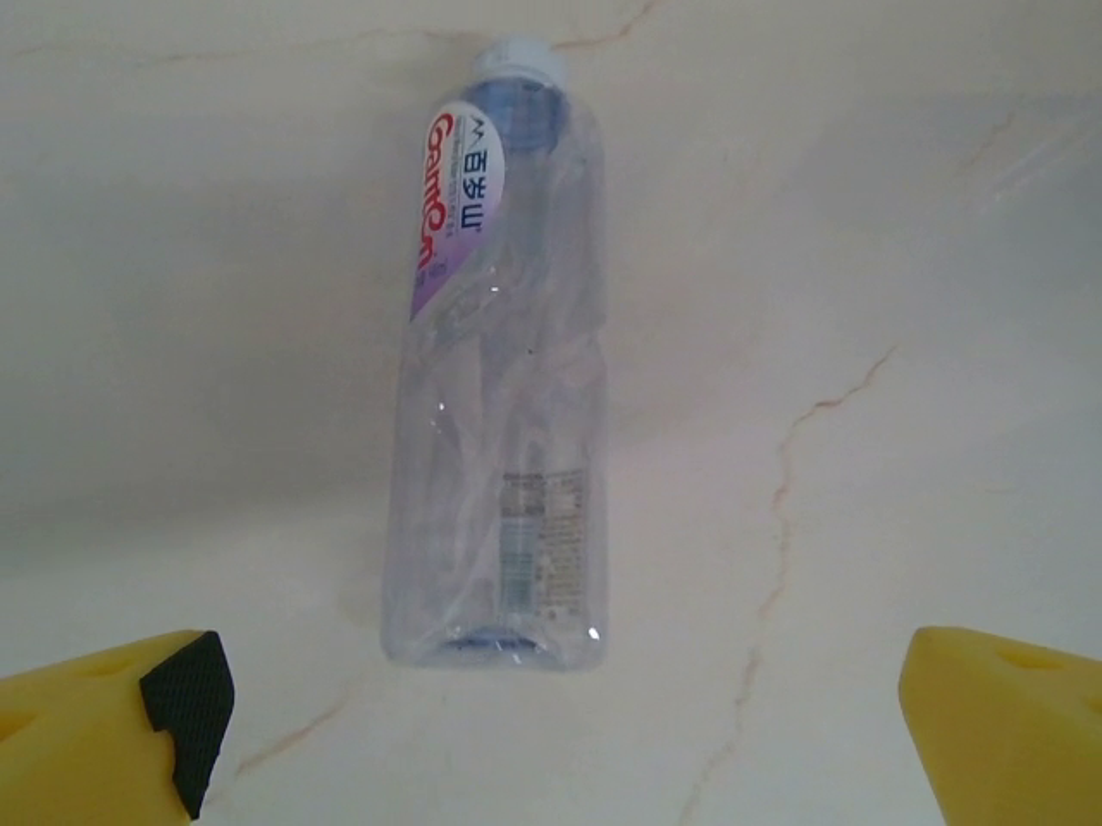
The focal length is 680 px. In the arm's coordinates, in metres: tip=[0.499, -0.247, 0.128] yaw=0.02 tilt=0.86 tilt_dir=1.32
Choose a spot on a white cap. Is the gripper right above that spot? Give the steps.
White cap: at (529, 59)
Going straight down, the gripper lands at: (480, 667)
Error right in the image ≈ 0.006 m
Error up in the image ≈ 0.167 m
Image right, in the arm's axes = (cos(yaw), sin(yaw)) = (cos(0.02), sin(0.02)) = (1.000, 0.020)
Image up, in the arm's axes = (-sin(yaw), cos(yaw)) = (-0.020, 1.000)
Move = error right × image right + error up × image up = 0.006 × (1.000, 0.020) + 0.167 × (-0.020, 1.000) = (0.003, 0.167) m
New position = tip + move = (0.499, -0.247) + (0.003, 0.167) = (0.502, -0.080) m
Length of the move = √(0.003² + 0.167²) = 0.167 m
Lined up (within 0.02 m)? 0.167 ≥ 0.02, so no
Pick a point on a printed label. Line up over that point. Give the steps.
Printed label: at (465, 155)
Going straight down, the gripper lands at: (480, 667)
Error right in the image ≈ -0.011 m
Error up in the image ≈ 0.125 m
Image right, in the arm's axes = (cos(yaw), sin(yaw)) = (cos(0.02), sin(0.02)) = (1.000, 0.020)
Image up, in the arm's axes = (-sin(yaw), cos(yaw)) = (-0.020, 1.000)
Move = error right × image right + error up × image up = -0.011 × (1.000, 0.020) + 0.125 × (-0.020, 1.000) = (-0.013, 0.125) m
New position = tip + move = (0.499, -0.247) + (-0.013, 0.125) = (0.486, -0.122) m
Length of the move = √((-0.013)² + 0.125²) = 0.126 m
Lined up already (within 0.02 m)? 0.126 ≥ 0.02, so no
